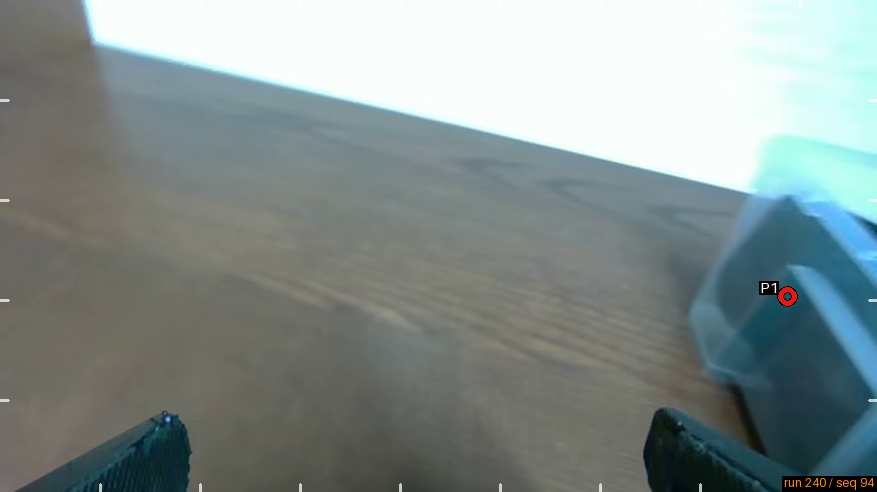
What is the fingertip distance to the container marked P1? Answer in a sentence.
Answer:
The straight-line distance between the gripper tips and the container marked P1 is 25.5 centimeters.
